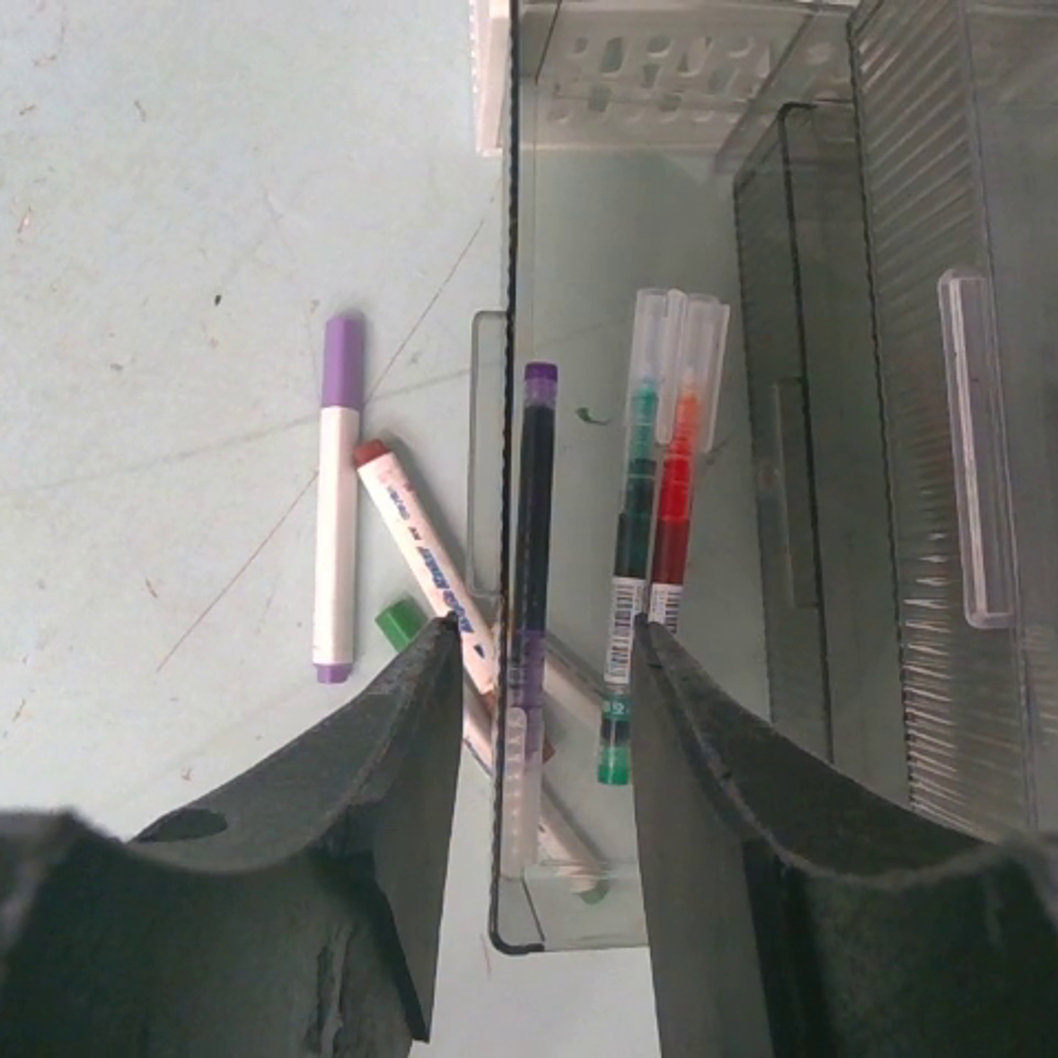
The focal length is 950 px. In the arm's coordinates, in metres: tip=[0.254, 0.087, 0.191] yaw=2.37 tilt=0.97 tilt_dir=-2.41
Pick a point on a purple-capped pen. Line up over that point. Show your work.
Purple-capped pen: at (342, 391)
Going straight down, the gripper lands at: (507, 621)
Offset right in the image ~ -0.053 m
Offset up in the image ~ 0.076 m
Image right, in the arm's axes = (cos(yaw), sin(yaw)) = (cos(2.37), sin(2.37)) = (-0.717, 0.697)
Image up, in the arm's axes = (-sin(yaw), cos(yaw)) = (-0.697, -0.717)
Move = offset right * image right + offset up * image up = -0.053 * (-0.717, 0.697) + 0.076 * (-0.697, -0.717) = (-0.015, -0.091) m
New position = tip + move = (0.254, 0.087) + (-0.015, -0.091) = (0.239, -0.004) m
Distance to move = sqrt((-0.015)**2 + (-0.091)**2) = 0.092 m
Lined up to begin with (within 0.02 m)? 0.092 >= 0.02, so no
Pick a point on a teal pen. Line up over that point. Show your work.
Teal pen: at (660, 303)
Going straight down, the gripper lands at: (507, 621)
Offset right in the image ~ 0.043 m
Offset up in the image ~ 0.091 m
Image right, in the arm's axes = (cos(yaw), sin(yaw)) = (cos(2.37), sin(2.37)) = (-0.717, 0.697)
Image up, in the arm's axes = (-sin(yaw), cos(yaw)) = (-0.697, -0.717)
Move = offset right * image right + offset up * image up = 0.043 * (-0.717, 0.697) + 0.091 * (-0.697, -0.717) = (-0.094, -0.035) m
New position = tip + move = (0.254, 0.087) + (-0.094, -0.035) = (0.160, 0.052) m
Distance to move = sqrt((-0.094)**2 + (-0.035)**2) = 0.100 m
Lined up to begin with (within 0.02 m)? 0.100 >= 0.02, so no
